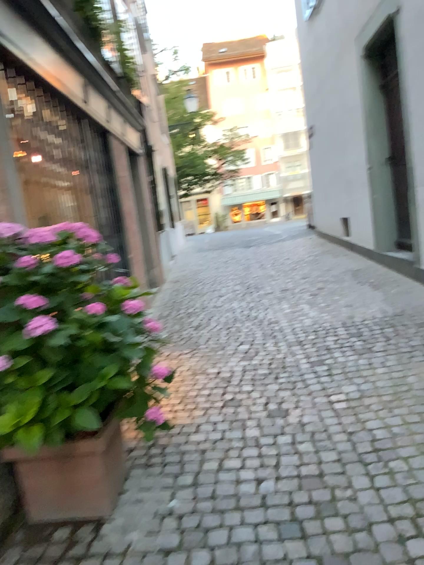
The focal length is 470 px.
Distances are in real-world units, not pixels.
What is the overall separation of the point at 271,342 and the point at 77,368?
2534mm

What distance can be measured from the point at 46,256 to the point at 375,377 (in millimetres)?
2264

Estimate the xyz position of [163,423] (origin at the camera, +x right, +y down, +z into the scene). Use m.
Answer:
(-0.29, 0.90, 2.89)

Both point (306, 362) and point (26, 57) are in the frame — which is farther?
point (306, 362)

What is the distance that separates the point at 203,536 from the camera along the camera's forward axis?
1.92 meters

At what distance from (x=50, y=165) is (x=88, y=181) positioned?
1027mm

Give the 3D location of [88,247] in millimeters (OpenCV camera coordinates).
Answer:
(-618, -147, 2385)

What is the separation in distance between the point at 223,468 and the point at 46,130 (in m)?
2.57

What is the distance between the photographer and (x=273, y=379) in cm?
341

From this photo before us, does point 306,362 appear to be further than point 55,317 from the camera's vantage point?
Yes

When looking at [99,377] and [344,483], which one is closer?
[99,377]

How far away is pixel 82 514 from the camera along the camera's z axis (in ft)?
6.69

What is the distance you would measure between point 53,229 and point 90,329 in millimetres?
564

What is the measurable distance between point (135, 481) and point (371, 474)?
44.6 inches

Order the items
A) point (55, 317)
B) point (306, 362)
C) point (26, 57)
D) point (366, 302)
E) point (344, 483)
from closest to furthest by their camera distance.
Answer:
point (55, 317)
point (344, 483)
point (26, 57)
point (306, 362)
point (366, 302)

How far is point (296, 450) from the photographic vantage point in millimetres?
2465

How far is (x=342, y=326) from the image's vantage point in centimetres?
432

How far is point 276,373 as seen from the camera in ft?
11.5

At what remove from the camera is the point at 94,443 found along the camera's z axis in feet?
6.72

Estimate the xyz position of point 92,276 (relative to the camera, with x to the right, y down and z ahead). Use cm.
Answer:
(-56, 0, 225)

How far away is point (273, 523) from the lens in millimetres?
1944

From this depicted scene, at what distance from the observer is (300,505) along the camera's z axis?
2.03 metres

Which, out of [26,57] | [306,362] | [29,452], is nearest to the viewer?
[29,452]
